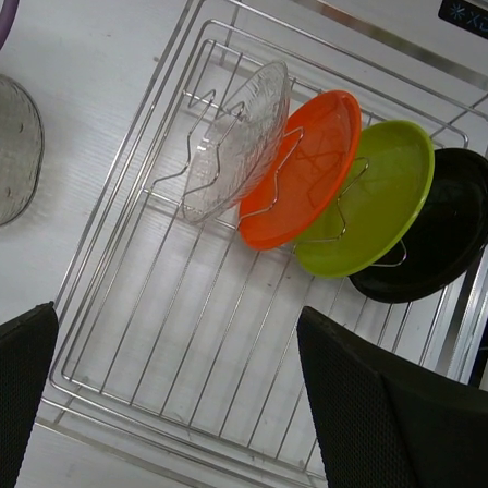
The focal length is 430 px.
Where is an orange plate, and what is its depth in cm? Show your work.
Pixel: (308, 163)
Edges: (259, 249), (348, 93)
Size in the image = √((348 − 259)² + (249 − 93)²) = 180 px
True size ≈ 14.3 cm
Depth = focal length × true size / size in the image = 430 × 14.3 / 180 = 34.2 cm
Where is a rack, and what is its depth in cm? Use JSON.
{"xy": [172, 294], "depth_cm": 43.4}
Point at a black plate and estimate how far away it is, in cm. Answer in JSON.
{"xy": [439, 229], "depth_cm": 34.8}
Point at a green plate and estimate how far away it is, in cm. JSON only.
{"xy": [374, 196], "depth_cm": 35.6}
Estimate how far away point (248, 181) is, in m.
0.314
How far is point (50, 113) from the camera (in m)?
0.437
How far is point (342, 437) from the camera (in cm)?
10.4
